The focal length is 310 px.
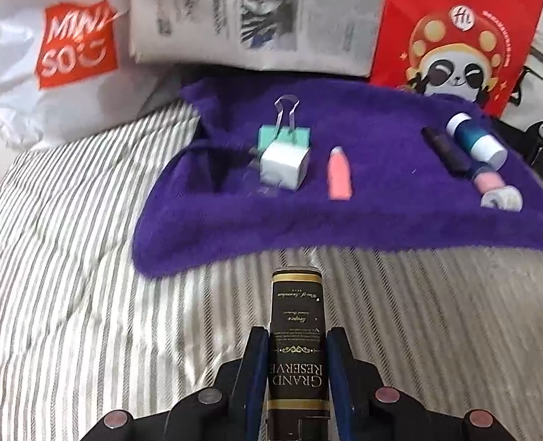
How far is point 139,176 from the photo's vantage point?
0.830 ft

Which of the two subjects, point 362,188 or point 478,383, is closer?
point 478,383

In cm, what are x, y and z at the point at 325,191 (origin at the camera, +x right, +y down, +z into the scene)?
(4.1, -2.3, 23.7)

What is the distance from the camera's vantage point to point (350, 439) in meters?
0.061

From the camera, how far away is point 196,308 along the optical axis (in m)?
0.170

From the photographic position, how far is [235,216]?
0.588 ft

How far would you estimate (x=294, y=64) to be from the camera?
297mm

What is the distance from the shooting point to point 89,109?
26.8 centimetres

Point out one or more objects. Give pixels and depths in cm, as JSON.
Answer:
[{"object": "purple towel", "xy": [353, 219], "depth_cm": 18.8}, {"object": "striped bedspread", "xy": [74, 260], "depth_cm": 19.1}, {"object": "black Grand Reserve box", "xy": [297, 352], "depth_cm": 10.8}]

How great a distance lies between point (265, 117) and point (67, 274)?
0.768 feet

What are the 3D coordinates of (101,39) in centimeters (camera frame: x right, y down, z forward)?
(-15.0, -16.2, 20.9)

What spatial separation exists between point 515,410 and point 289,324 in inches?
6.34

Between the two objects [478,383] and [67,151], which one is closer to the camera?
[478,383]

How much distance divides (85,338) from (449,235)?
251 mm

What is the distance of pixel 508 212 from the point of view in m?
0.191

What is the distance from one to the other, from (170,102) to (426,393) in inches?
15.02

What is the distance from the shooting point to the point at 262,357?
0.096 m

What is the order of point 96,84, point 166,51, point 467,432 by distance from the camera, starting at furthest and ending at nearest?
point 96,84 → point 166,51 → point 467,432
